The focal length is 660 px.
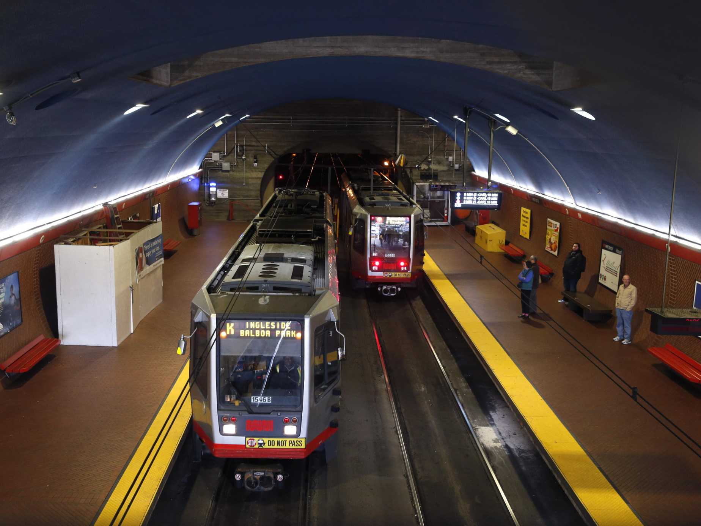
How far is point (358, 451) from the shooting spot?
9495 mm

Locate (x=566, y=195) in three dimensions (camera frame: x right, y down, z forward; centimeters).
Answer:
(581, -182, 1788)

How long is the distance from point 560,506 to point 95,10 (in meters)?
7.48

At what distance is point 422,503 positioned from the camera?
825cm

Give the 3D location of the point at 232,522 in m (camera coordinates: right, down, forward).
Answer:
(-1.39, 3.04, 7.74)

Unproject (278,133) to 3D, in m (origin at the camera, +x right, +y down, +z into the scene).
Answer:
(-3.08, -5.55, 28.23)

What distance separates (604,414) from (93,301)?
9.45 metres

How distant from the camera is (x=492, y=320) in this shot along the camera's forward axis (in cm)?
1535

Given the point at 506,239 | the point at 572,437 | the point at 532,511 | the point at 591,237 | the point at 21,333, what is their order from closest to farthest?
the point at 532,511 < the point at 572,437 < the point at 21,333 < the point at 591,237 < the point at 506,239

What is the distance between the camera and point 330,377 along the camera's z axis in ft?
27.4

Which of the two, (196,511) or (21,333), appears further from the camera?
(21,333)

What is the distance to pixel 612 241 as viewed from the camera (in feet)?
50.5

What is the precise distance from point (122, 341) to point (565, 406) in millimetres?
8529

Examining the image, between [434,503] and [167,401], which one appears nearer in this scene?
[434,503]

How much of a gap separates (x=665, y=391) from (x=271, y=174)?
21.2 meters

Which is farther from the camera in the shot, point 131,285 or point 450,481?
point 131,285

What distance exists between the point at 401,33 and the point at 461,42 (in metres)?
2.95

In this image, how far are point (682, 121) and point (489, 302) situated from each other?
8866 mm

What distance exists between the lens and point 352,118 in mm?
28458

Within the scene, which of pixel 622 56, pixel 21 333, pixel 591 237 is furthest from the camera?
pixel 591 237

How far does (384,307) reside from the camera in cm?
1720

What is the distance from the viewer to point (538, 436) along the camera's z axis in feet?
31.6

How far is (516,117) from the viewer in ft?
49.5
